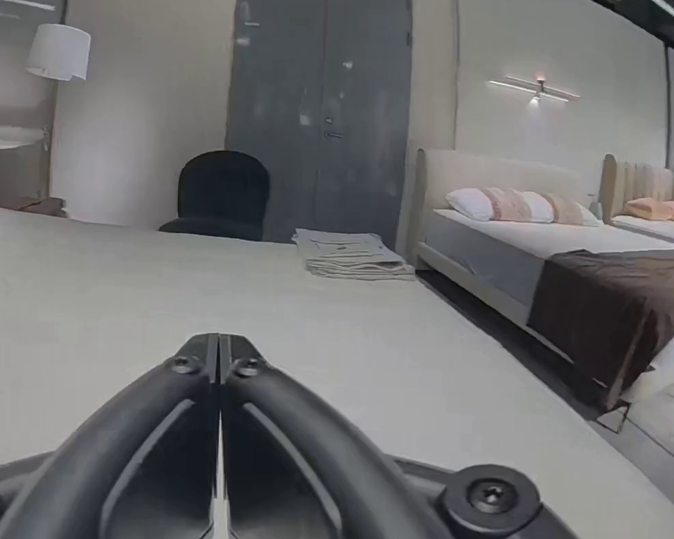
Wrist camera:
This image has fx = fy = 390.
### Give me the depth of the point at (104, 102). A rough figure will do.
2.2 m

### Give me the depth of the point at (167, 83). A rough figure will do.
2.3 m

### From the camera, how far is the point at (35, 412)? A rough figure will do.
0.4 m

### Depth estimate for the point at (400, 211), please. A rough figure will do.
3.1 m

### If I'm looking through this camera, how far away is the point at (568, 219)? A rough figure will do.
2.9 m

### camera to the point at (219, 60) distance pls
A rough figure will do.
2.4 m

